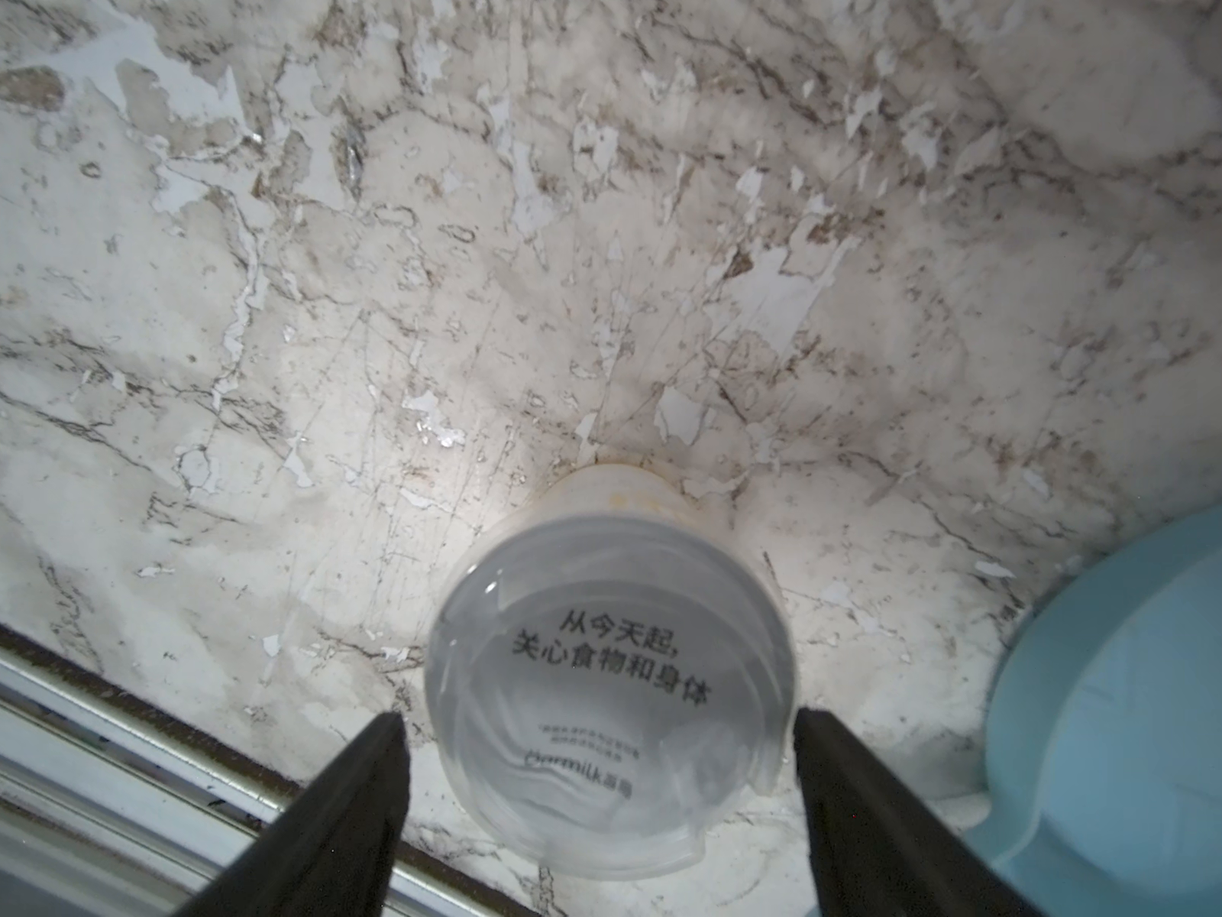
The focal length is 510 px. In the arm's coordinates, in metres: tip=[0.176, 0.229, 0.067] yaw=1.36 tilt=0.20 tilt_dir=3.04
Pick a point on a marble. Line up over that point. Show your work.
Marble: at (288, 272)
Where the gripper would land: (597, 575)
Offset right in the picture ~ -0.083 m
Offset up in the picture ~ 0.081 m
Picture right, in the arm's axes = (cos(yaw), sin(yaw)) = (cos(1.36), sin(1.36)) = (0.209, 0.978)
Picture up, in the arm's axes = (-sin(yaw), cos(yaw)) = (-0.978, 0.209)
Move = offset right * picture right + offset up * picture up = -0.083 * (0.209, 0.978) + 0.081 * (-0.978, 0.209) = (-0.097, -0.064) m
Target = tip + move = (0.176, 0.229) + (-0.097, -0.064) = (0.079, 0.165) m
Length of the move = sqrt((-0.097)**2 + (-0.064)**2) = 0.116 m
Lined up already (within 0.02 m)? 0.116 >= 0.02, so no
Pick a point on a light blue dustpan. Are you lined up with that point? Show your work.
Light blue dustpan: at (1153, 714)
Where the gripper would land: (597, 575)
Offset right in the picture ~ 0.172 m
Offset up in the picture ~ -0.038 m
Picture right, in the arm's axes = (cos(yaw), sin(yaw)) = (cos(1.36), sin(1.36)) = (0.209, 0.978)
Picture up, in the arm's axes = (-sin(yaw), cos(yaw)) = (-0.978, 0.209)
Move = offset right * picture right + offset up * picture up = 0.172 * (0.209, 0.978) + (-0.038) * (-0.978, 0.209) = (0.073, 0.160) m
Target = tip + move = (0.176, 0.229) + (0.073, 0.160) = (0.249, 0.389) m
Length of the move = sqrt(0.073**2 + 0.160**2) = 0.176 m
Lined up (within 0.02 m)? 0.176 >= 0.02, so no
